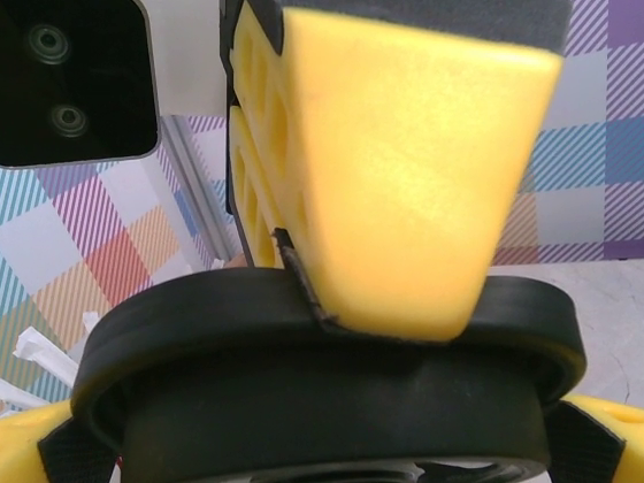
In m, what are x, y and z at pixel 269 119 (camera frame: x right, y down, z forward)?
(-0.007, -0.016, 0.061)

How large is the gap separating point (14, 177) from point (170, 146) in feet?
0.908

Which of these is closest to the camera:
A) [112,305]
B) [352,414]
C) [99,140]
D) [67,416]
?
[352,414]

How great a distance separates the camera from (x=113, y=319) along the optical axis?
0.061m

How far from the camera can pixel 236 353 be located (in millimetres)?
54

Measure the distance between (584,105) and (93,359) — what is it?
2.167 feet

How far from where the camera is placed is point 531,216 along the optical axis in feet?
2.179

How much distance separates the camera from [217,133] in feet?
2.526

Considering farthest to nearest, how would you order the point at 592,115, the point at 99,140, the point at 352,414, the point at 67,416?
1. the point at 592,115
2. the point at 99,140
3. the point at 67,416
4. the point at 352,414

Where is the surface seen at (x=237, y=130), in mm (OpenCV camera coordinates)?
(-17, -23, 93)

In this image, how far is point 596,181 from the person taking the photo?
2.010 feet

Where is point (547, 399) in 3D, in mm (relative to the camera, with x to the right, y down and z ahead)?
(38, 27, 75)

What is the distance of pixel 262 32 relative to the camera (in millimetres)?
60

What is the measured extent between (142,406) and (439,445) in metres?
0.039

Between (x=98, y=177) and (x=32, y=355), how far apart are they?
13.46 inches

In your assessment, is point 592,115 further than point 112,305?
No

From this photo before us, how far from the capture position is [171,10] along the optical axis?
115mm

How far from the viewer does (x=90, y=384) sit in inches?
2.38

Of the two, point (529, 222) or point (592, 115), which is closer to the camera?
point (592, 115)

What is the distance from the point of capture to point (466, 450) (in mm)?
51

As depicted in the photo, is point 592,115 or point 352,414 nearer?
point 352,414

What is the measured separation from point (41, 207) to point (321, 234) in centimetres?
62.4
